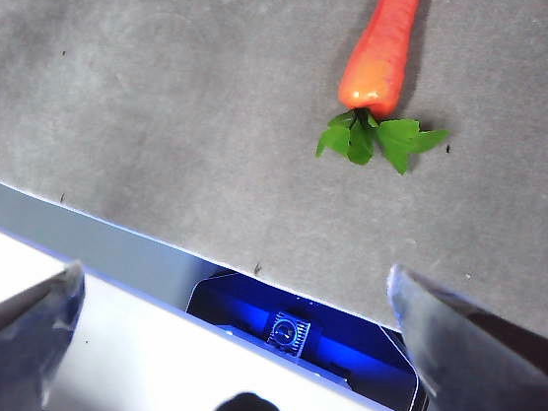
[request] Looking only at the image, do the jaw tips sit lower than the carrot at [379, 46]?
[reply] Yes.
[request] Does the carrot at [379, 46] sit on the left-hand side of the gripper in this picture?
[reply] No
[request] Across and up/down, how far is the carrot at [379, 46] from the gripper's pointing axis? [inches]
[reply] 3.8 in right, 2.1 in up.
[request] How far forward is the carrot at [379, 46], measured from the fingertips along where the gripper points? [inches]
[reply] 8.1 in forward.
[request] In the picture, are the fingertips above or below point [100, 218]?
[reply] Below.
